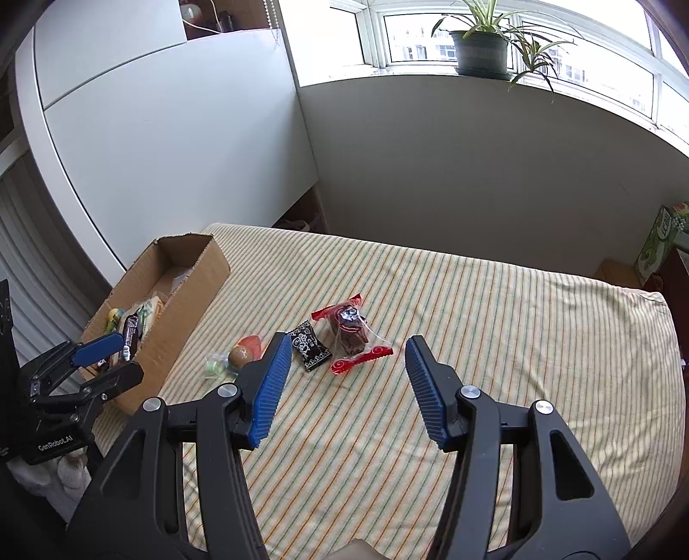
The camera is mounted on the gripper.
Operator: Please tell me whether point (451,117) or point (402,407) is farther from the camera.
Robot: Point (451,117).
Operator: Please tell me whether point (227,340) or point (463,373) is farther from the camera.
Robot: Point (227,340).
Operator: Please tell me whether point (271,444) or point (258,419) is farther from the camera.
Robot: Point (271,444).
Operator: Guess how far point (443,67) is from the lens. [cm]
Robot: ~90.1 centimetres.
